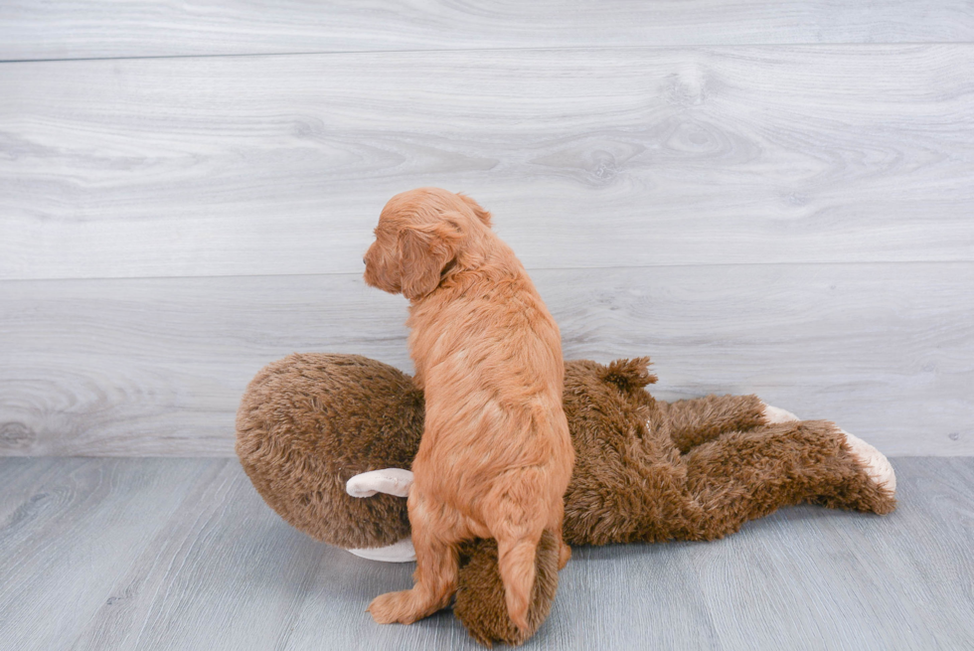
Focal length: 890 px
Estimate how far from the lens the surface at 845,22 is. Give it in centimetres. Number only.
79.3
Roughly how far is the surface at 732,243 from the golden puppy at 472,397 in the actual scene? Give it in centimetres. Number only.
35.1
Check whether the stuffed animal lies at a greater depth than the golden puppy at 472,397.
Yes.
